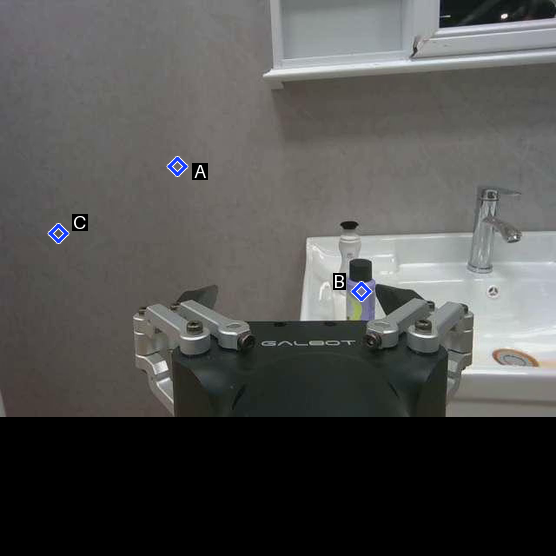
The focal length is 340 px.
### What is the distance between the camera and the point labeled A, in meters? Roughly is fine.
around 0.87 m

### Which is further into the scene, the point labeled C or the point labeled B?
the point labeled C

